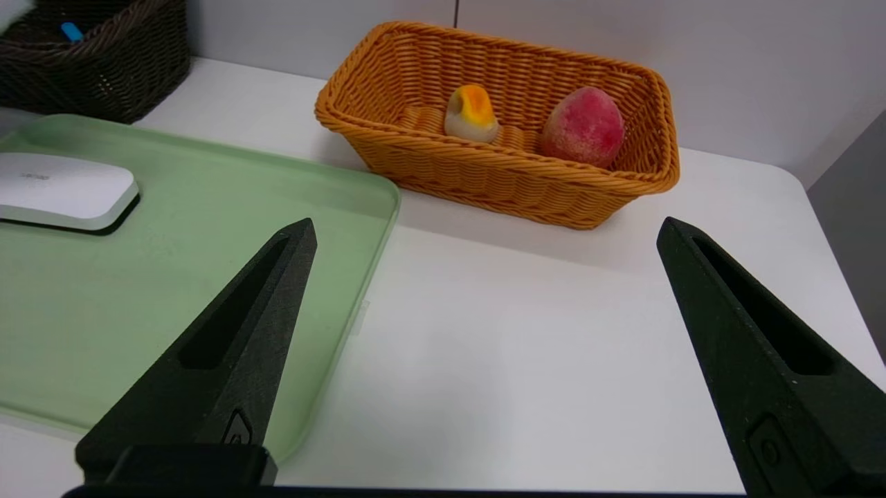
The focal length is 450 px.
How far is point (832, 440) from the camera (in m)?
0.060
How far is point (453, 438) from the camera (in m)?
0.284
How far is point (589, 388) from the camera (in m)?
0.313
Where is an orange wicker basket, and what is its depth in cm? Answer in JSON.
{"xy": [383, 97], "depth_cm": 46.2}
